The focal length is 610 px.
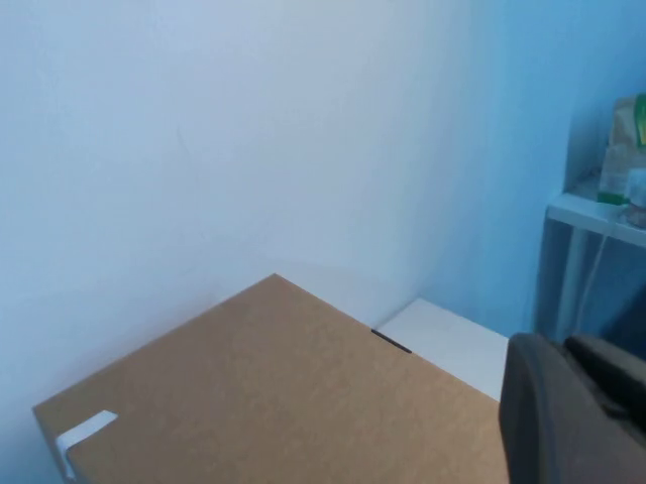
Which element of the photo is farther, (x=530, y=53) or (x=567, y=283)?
(x=567, y=283)

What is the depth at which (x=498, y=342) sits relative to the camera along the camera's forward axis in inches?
37.71

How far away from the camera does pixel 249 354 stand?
1.900ft

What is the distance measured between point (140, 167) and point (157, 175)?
2.1cm

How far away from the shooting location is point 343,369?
1.815ft

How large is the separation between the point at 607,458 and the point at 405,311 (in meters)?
0.967

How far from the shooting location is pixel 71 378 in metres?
0.590

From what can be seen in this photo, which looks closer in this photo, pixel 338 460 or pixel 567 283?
pixel 338 460

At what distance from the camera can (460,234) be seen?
3.581ft

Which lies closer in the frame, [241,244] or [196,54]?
[196,54]

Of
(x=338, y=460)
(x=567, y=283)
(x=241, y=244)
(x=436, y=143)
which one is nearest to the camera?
(x=338, y=460)

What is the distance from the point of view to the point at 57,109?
19.61 inches

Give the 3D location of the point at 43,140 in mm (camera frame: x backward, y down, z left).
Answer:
(-499, -87, 226)

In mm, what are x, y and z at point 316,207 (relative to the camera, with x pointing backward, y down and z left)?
(-776, -52, 11)

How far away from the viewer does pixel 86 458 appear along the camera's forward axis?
1.599ft

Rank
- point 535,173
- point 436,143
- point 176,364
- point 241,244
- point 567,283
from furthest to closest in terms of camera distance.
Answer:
point 567,283 > point 535,173 > point 436,143 > point 241,244 > point 176,364

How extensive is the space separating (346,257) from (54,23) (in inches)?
19.27

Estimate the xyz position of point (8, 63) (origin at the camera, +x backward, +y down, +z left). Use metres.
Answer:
(-0.461, -0.138, 0.236)

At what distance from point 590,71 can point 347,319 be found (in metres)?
0.951

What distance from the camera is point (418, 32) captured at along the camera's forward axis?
0.818 meters

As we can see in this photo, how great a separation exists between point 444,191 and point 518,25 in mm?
292

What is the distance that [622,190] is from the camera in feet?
4.154

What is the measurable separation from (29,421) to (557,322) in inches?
53.11
